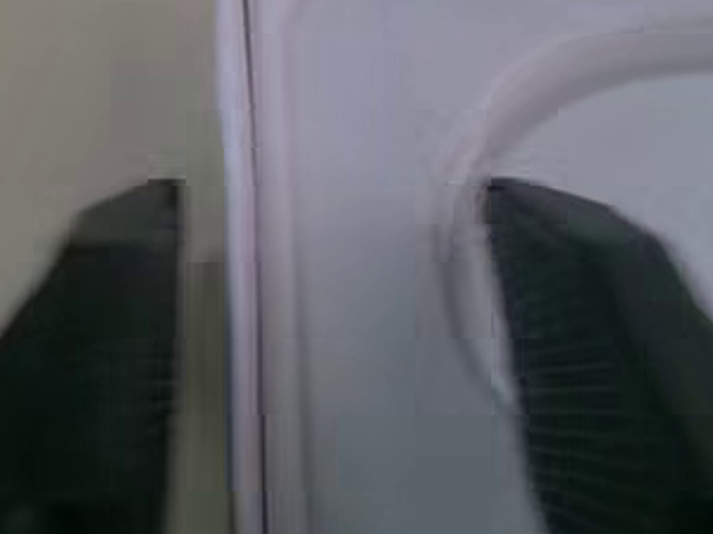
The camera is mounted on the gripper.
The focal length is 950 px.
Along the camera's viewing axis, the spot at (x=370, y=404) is 10.0 cm out.
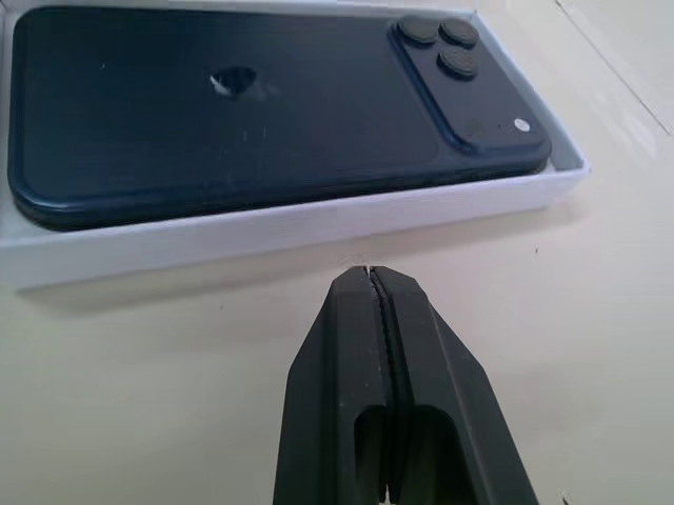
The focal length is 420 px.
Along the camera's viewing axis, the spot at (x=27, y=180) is 10.0 cm out.
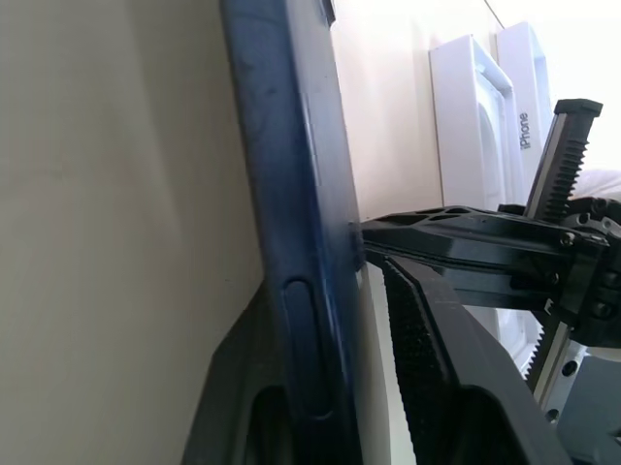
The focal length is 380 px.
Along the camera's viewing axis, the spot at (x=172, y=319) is 8.1 cm out.
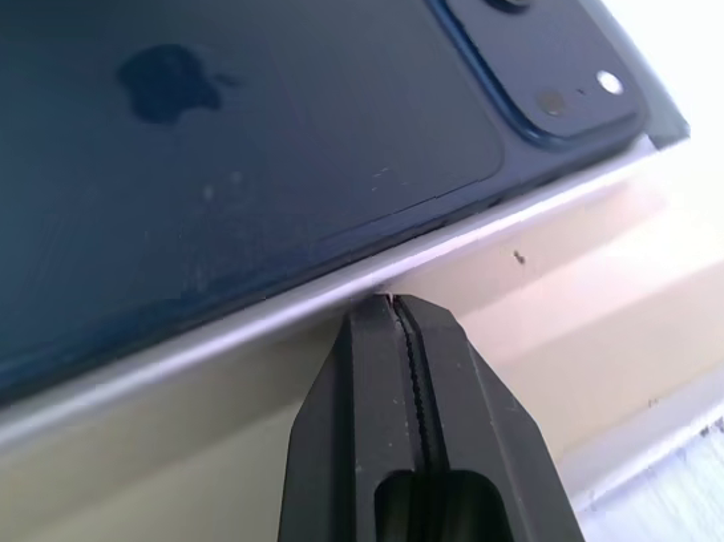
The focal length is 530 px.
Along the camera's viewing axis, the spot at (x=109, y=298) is 7.1 cm out.
